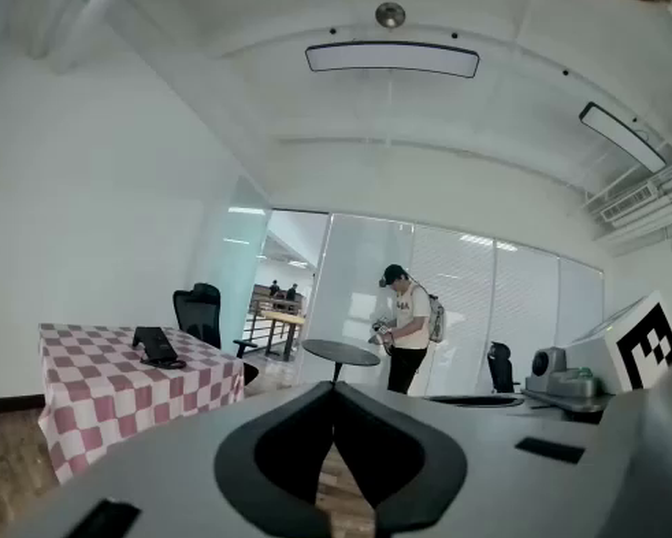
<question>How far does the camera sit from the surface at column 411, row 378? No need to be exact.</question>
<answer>213cm</answer>
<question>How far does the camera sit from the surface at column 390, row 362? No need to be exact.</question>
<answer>223cm</answer>
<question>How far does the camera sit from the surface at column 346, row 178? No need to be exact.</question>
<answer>276cm</answer>
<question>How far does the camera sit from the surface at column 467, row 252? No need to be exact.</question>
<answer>237cm</answer>
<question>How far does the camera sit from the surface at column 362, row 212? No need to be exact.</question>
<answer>265cm</answer>
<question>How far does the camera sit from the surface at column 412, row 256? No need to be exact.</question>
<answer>249cm</answer>
